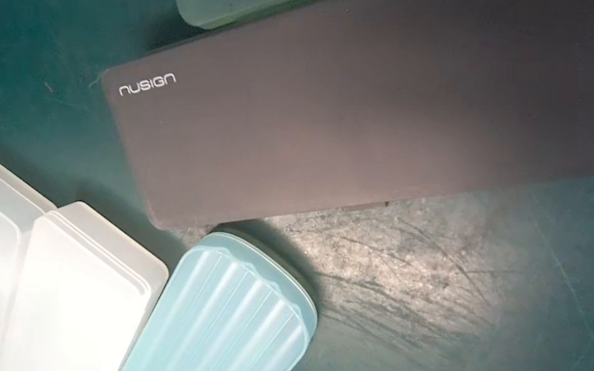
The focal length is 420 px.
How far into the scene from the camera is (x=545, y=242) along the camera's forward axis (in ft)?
0.55

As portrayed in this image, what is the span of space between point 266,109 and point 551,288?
0.14 meters

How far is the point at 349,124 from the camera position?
0.507ft

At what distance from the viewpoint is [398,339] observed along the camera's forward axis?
0.20 metres

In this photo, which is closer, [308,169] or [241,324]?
[308,169]

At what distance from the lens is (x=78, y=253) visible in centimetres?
21.4

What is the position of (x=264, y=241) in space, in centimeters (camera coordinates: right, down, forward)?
(-1.6, 2.6, 20.6)

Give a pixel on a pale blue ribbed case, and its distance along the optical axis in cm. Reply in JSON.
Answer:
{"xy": [212, 349], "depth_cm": 20.8}

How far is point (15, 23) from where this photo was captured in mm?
215

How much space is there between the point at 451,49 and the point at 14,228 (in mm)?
223

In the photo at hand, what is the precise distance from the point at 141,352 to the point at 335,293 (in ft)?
0.38

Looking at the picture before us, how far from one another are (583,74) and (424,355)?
12.8 cm

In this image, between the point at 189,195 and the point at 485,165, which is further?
the point at 189,195

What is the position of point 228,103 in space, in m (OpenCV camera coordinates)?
(-0.026, -0.029, 0.166)

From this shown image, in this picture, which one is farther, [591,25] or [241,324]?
[241,324]

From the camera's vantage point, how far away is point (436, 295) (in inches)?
7.36

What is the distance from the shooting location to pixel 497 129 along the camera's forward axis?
14.1 centimetres

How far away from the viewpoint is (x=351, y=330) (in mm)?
205
